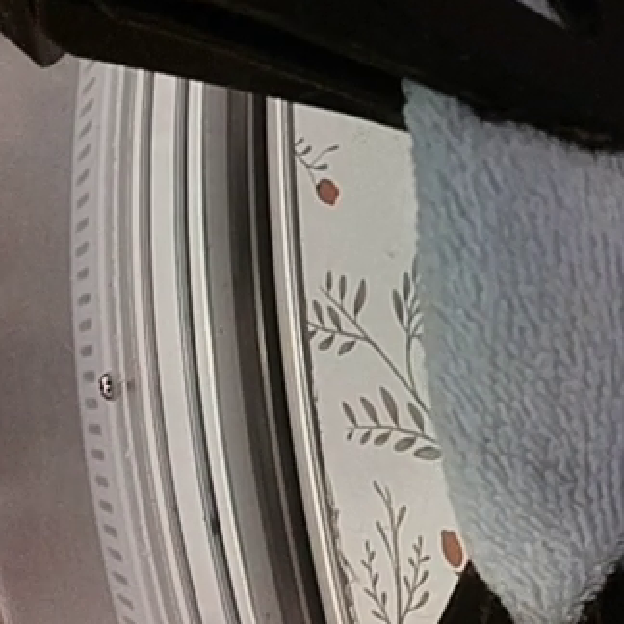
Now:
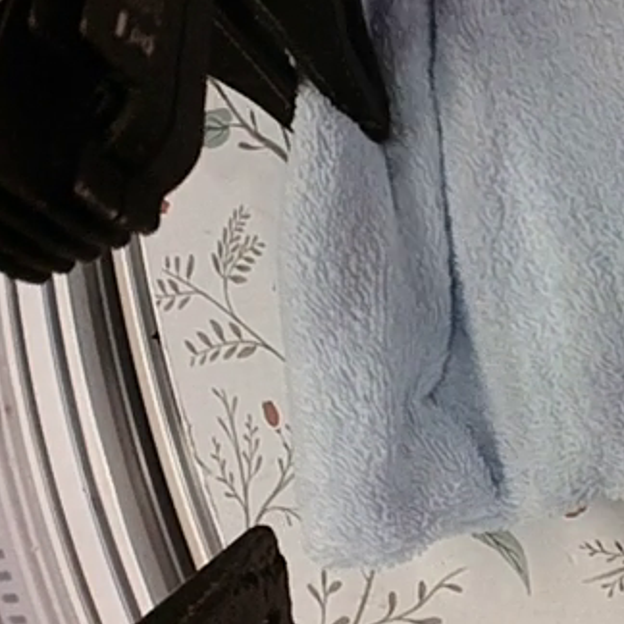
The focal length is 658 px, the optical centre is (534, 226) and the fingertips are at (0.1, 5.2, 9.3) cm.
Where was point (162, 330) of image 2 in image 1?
[315, 372]
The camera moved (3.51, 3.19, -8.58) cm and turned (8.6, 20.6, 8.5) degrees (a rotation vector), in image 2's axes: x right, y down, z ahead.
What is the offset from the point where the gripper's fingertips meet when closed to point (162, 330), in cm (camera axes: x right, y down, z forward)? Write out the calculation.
Same point in image 1: (315, 372)
Lens distortion: significant, but it mostly cancels in the depth
Corrected for the turn = (315, 372) rotated by (-8.6, -20.6, -8.5) degrees = (20, 588)
Disparity in y = 588 - 330 = 258 px
Pixels from centre = 588 - 226 = 362 px
Depth = (focal length * move down - pixels from centre * move ahead) / disparity = (658 * 3.19 - 362 * (-8.58)) / 258 = (2099.02 - (-3105.96)) / 258 = 5204.98 / 258 = 20.2 cm
Right of the camera ≈ -13.0 cm
Down from the camera ≈ 3.6 cm
Offset = (right, down, depth) - fingertips = (-13.0, 3.6, 20.2) - (0.1, 5.2, 9.3) = (-13.1, -1.6, 10.9) cm
Is that point where the fingertips would close? no
